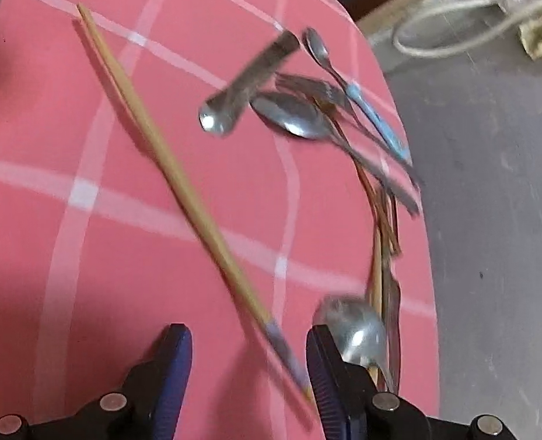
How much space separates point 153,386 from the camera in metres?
0.080

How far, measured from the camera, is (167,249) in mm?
127

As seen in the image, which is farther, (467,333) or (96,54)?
(467,333)

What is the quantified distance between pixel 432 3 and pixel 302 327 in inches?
34.07

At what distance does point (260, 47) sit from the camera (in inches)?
9.50

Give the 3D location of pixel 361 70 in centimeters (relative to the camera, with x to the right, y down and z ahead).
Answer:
(9.6, -15.7, 34.7)

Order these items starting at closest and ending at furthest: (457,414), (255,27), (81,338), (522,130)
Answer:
(81,338) < (255,27) < (457,414) < (522,130)

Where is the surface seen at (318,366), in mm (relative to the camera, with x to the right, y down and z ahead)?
(15, 44, 103)

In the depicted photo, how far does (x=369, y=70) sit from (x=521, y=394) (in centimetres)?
58.9

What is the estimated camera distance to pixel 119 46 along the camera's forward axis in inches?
6.03

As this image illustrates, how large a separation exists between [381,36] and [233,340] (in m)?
0.906

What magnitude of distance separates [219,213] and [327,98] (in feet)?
0.479

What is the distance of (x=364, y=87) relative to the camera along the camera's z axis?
0.339 metres

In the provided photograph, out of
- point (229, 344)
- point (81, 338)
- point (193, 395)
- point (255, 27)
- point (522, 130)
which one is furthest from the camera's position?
point (522, 130)

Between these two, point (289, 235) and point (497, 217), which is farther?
point (497, 217)

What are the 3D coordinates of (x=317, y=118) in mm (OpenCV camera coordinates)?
(31, -68, 232)

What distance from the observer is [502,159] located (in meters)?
0.622

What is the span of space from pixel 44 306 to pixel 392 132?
0.313m

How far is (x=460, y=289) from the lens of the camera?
24.71 inches

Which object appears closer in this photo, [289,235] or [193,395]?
[193,395]

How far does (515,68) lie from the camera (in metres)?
0.622

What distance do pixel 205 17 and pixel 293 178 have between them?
0.415ft

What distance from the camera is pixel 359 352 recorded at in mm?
175
